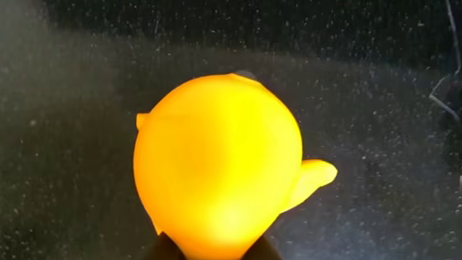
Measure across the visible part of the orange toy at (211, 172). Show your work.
True size ≈ 4.5 cm
Edge pixels: (157, 104), (261, 234)
Size in pixels = √((261 − 157)² + (234 − 104)²) = 166 px
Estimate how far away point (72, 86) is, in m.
0.23
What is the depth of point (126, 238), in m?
0.20
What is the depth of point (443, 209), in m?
0.19
